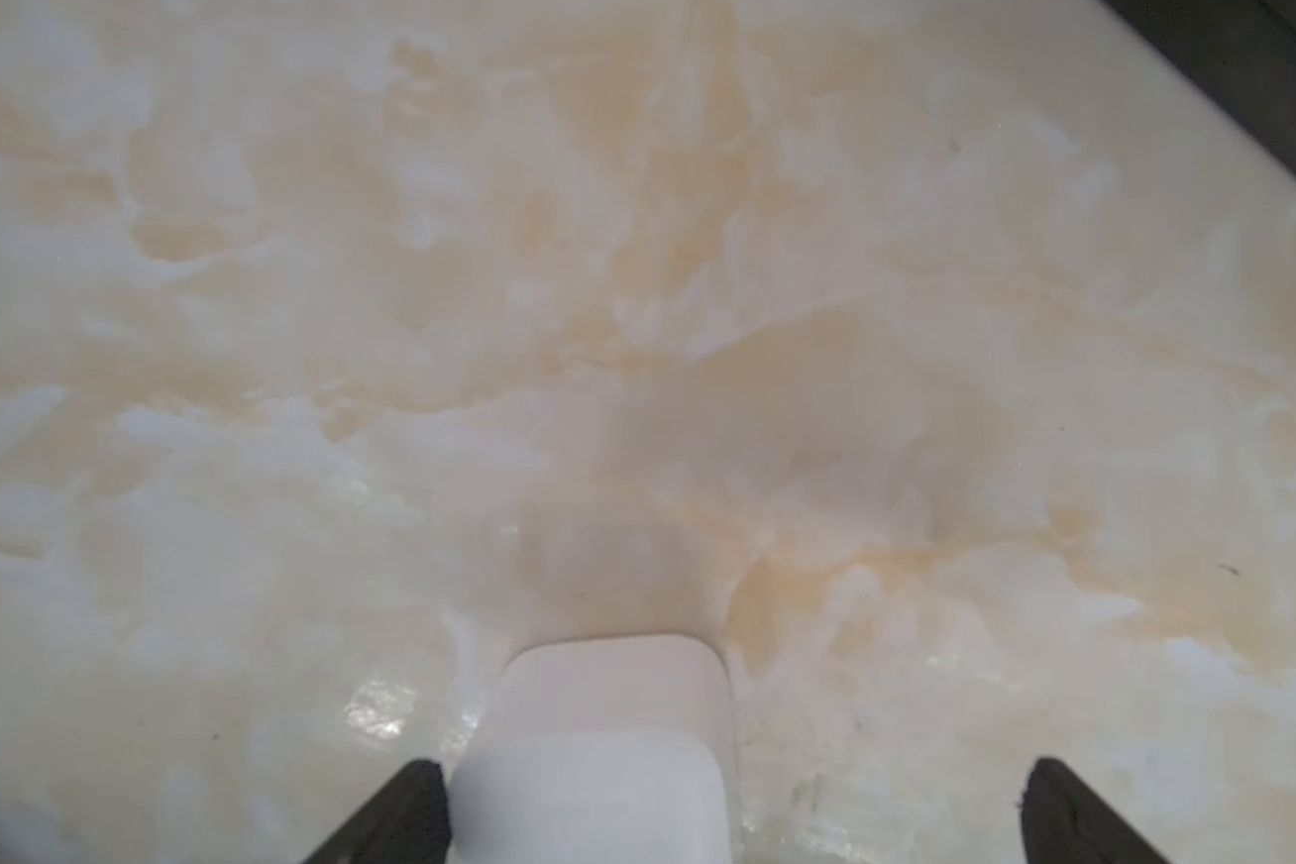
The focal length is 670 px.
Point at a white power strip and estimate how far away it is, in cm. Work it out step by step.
Location: (592, 788)
Edge pixels: (454, 852), (737, 831)
Span in pixels = √((737 − 454)² + (852 − 831)²) = 284 px
Real span ≈ 3.9 cm
Distance = focal length × real span / span in pixels = 670 × 3.9 / 284 = 9.2 cm
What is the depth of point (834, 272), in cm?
10.6
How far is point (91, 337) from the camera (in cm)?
10.5
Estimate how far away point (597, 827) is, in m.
0.091
